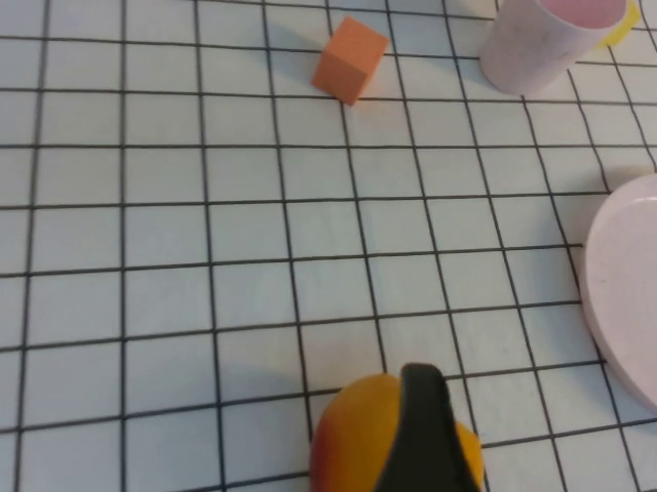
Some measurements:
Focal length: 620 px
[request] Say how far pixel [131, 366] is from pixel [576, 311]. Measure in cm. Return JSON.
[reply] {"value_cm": 29.6}
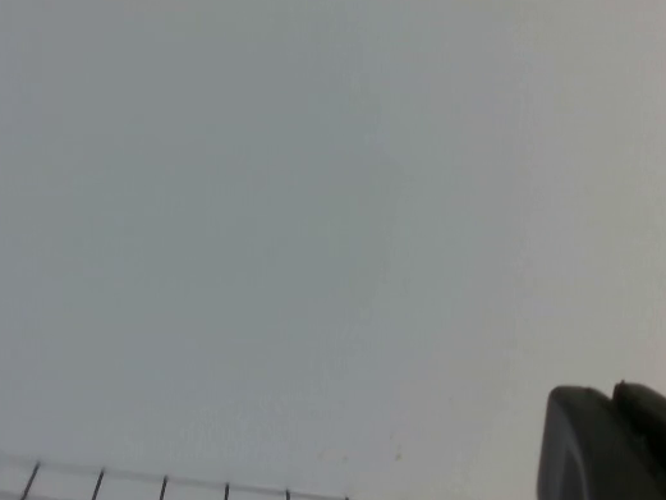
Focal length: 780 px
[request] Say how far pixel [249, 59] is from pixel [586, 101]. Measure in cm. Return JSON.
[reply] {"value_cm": 22.1}
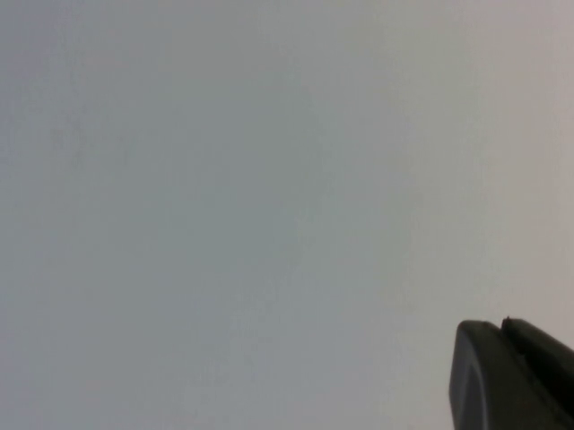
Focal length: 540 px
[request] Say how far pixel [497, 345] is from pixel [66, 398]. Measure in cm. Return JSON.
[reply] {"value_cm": 32.5}
